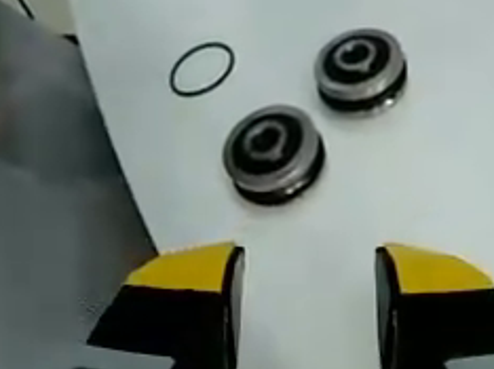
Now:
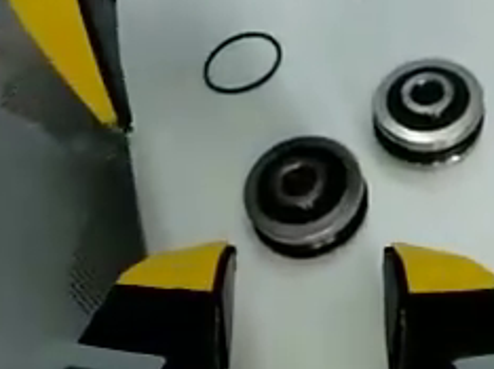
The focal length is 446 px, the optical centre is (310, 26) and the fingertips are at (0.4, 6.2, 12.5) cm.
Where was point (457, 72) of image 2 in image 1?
[379, 36]
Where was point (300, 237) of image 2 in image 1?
[274, 182]
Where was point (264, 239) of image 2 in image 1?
[244, 193]
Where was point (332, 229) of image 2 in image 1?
[299, 171]
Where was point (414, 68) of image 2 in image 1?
[343, 38]
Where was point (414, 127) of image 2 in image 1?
[348, 81]
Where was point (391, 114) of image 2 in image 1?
[329, 76]
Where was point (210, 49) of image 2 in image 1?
[172, 64]
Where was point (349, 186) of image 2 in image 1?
[306, 137]
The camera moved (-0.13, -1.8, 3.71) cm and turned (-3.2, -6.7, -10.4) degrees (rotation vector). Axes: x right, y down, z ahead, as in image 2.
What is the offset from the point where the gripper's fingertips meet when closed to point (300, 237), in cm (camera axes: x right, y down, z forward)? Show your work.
In image 1: (274, 182)
Lens distortion: too large to triangulate
Depth by eye ≈ 13.2 cm
Right of the camera ≈ -0.3 cm
Down from the camera ≈ 6.8 cm
From the fingertips = (right, down, depth) - fingertips = (-0.3, 6.8, 13.2) - (0.4, 6.2, 12.5) = (-0.7, 0.6, 0.7) cm
Between the fingers? maybe
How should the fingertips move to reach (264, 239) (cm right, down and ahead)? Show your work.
In image 1: (244, 193)
Lens distortion: too large to triangulate
Depth by eye ≈ 14.1 cm
Right of the camera ≈ -1.6 cm
Down from the camera ≈ 7.3 cm
From the fingertips = (right, down, depth) - fingertips = (-1.6, 7.3, 14.1) - (0.4, 6.2, 12.5) = (-2.0, 1.1, 1.6) cm
Between the fingers? no
